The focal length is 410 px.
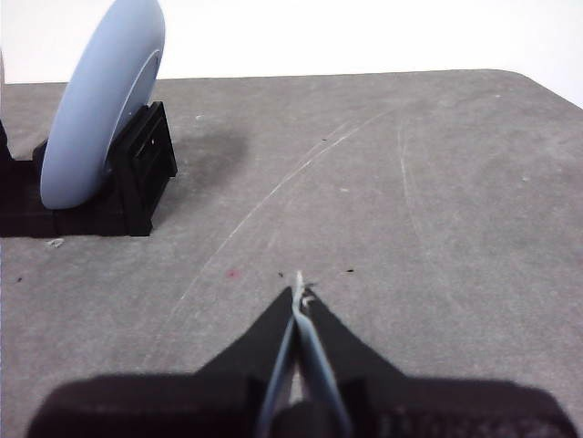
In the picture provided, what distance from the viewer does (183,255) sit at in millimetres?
331

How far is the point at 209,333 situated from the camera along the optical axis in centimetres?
26.5

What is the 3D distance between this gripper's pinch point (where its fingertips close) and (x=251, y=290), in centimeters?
16.9

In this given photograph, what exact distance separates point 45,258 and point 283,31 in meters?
0.53

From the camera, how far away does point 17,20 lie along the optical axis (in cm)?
67.0

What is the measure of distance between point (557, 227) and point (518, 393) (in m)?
0.35

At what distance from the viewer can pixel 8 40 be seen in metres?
0.69

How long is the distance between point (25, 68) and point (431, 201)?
0.73 metres

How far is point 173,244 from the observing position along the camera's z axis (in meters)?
0.34

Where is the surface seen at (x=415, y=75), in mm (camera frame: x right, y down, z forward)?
(209, -254, 736)

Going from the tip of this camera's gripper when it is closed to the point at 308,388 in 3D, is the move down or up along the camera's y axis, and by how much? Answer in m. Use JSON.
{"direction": "down", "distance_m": 0.017}

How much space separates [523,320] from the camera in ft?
0.89

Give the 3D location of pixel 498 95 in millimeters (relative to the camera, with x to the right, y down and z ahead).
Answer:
(309, -189, 638)

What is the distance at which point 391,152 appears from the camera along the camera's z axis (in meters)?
0.48

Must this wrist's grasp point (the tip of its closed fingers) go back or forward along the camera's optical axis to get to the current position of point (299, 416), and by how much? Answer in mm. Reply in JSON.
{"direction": "back", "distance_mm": 43}

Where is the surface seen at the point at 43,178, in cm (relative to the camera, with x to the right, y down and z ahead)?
(-17.9, -2.8, 29.0)

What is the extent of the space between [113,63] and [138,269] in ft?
0.49

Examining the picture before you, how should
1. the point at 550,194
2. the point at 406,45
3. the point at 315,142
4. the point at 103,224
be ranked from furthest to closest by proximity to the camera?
the point at 406,45 → the point at 315,142 → the point at 550,194 → the point at 103,224

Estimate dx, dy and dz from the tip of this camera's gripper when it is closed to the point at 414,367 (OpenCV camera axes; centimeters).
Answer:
(6.9, 6.2, 10.9)

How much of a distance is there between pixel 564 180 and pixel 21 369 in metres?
0.49

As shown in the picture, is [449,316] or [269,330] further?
[449,316]

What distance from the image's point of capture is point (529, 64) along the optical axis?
2.373 ft

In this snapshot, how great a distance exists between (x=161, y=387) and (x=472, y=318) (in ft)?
0.85

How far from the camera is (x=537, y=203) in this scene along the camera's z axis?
38.4 centimetres

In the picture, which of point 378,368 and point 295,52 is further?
point 295,52

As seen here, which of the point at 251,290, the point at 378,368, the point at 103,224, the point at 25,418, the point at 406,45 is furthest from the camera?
the point at 406,45

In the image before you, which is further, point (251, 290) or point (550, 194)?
point (550, 194)
